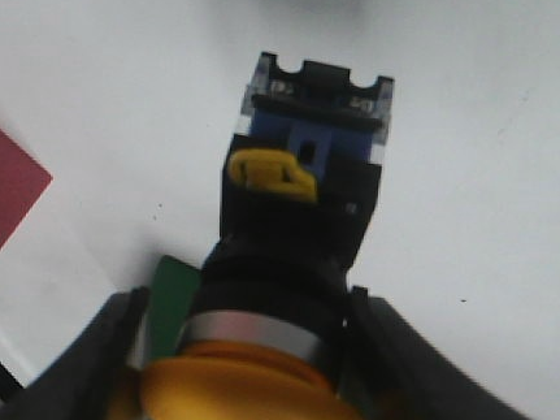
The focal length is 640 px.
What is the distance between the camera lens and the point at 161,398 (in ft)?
0.321

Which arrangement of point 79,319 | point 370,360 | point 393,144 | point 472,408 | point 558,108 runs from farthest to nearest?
1. point 79,319
2. point 393,144
3. point 558,108
4. point 370,360
5. point 472,408

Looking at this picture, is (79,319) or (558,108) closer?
(558,108)

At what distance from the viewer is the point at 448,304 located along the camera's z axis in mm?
247

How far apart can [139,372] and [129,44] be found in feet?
0.402

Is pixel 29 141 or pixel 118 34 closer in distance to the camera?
pixel 118 34

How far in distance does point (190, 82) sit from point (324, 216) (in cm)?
10.1

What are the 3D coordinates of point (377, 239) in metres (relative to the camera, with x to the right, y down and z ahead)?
(0.035, 0.011, 0.233)

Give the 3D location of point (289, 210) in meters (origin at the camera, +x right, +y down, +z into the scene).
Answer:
(0.002, 0.000, 0.122)

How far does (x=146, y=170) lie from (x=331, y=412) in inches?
6.20

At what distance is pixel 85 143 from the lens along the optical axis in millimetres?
232

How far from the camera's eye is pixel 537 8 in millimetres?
167

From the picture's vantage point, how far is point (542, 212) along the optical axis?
208 mm

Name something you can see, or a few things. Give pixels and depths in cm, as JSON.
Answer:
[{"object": "yellow cap", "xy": [255, 405], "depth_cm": 9.2}]

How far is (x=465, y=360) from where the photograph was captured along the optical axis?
10.47 inches

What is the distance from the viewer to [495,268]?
0.229 meters

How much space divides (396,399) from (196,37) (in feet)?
0.451

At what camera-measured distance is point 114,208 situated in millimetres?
252
